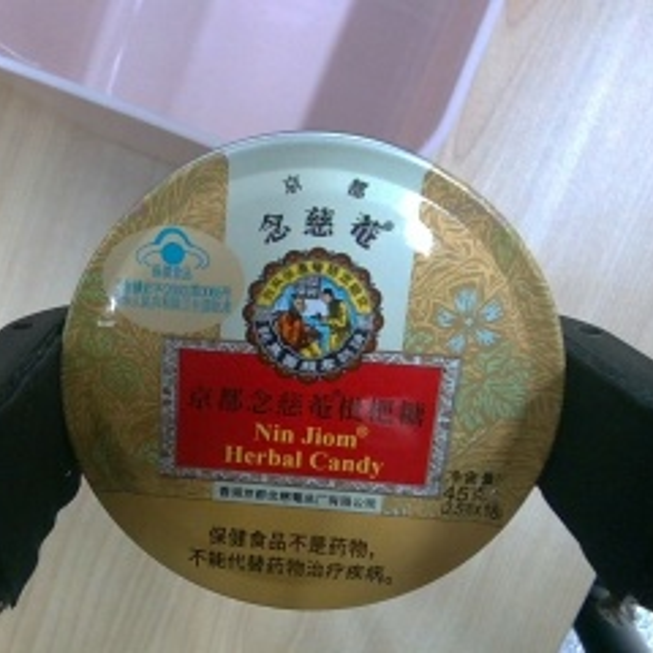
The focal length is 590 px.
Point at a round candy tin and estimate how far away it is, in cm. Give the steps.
Pixel: (311, 363)
Edge pixels: (63, 371), (561, 371)
Apparent size = 561 - 63 = 498 px
Real size ≈ 6.9 cm
Depth = focal length * real size / apparent size = 590 * 6.9 / 498 = 8.2 cm
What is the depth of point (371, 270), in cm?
7.7
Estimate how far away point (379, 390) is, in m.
0.080
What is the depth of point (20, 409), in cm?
7.4
